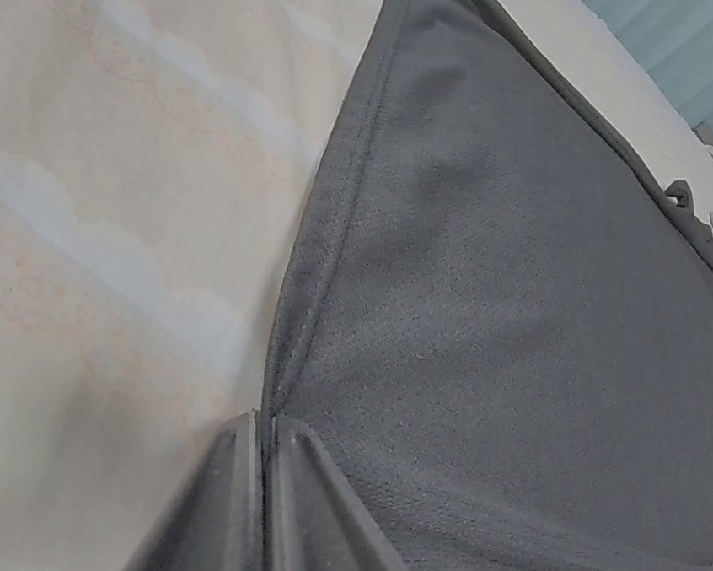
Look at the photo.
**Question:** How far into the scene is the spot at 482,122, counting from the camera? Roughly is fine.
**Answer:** 22 centimetres

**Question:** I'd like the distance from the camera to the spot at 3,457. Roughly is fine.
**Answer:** 7 centimetres

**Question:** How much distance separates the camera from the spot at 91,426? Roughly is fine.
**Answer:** 9 centimetres

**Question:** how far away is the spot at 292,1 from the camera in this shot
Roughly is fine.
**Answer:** 19 centimetres

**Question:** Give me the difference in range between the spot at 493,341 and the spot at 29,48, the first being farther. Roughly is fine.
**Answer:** 6 centimetres

